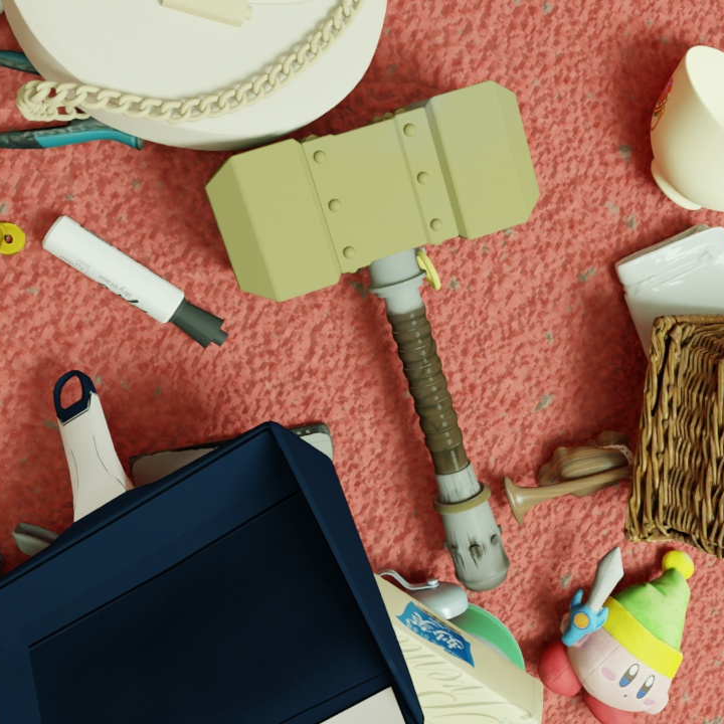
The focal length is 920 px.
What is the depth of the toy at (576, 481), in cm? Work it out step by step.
Endpoints: (507, 499), (630, 449)
Physical size ~ 9.7 cm
Size in the image = sqrt((630 - 507)**2 + (499 - 449)**2) = 133 px
Depth = focal length * physical size / size in the image = 920 * 9.7 / 133 = 67.1 cm
